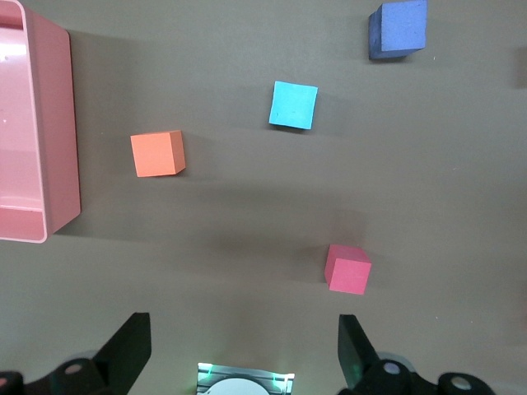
Operator: Sideways, where's the red cube at (347, 268) compared to the fingertips in metres? Digits only. Positive means right.
Robot: 0.142
Operator: Sideways and up-down adjustment to point the claw at the orange cube at (156, 155) in metres? Digits only. Use signs: + is right and down.
Robot: [-0.152, -0.103]
Operator: What forward distance along the gripper's axis separates the fingertips from the orange cube at (156, 155) in metres? Digits only.
Robot: 0.317
Operator: How far ahead, along the approach direction, is the red cube at (347, 268) from the gripper fingers in metres? Digits only.
Robot: 0.346
